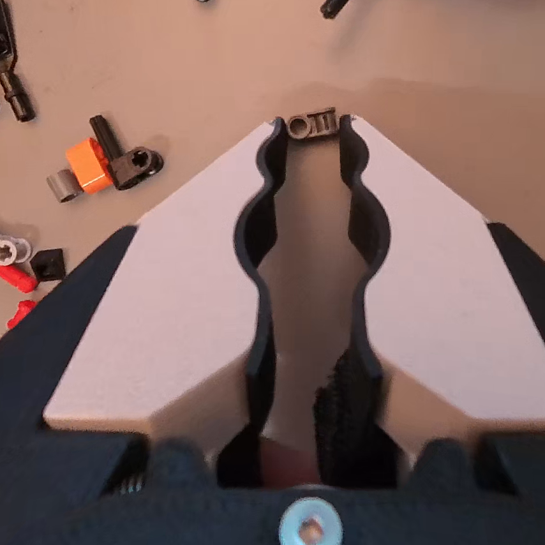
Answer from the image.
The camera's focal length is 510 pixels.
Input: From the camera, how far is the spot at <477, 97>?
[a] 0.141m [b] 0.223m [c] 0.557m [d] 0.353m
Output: [a] 0.141m
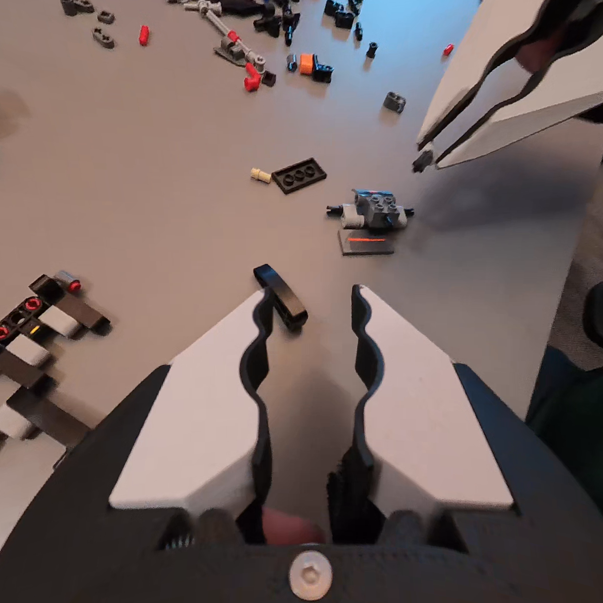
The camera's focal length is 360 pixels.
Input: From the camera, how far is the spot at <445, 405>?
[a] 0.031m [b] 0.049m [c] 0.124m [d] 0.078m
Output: [d] 0.078m
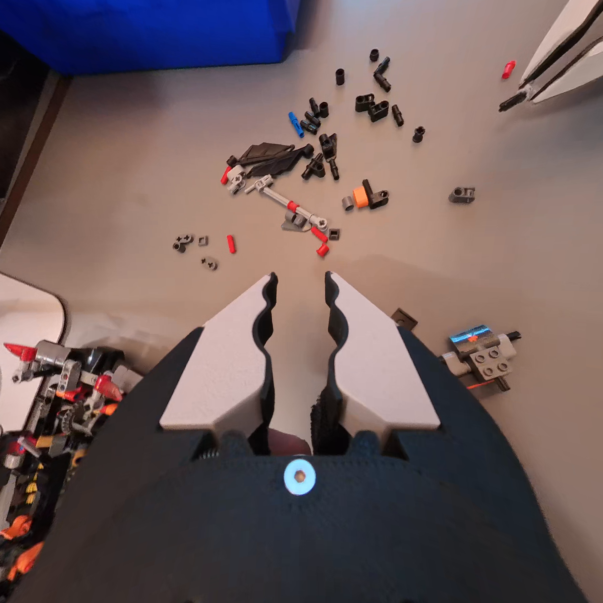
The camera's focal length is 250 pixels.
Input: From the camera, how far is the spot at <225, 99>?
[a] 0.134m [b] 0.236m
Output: [b] 0.236m
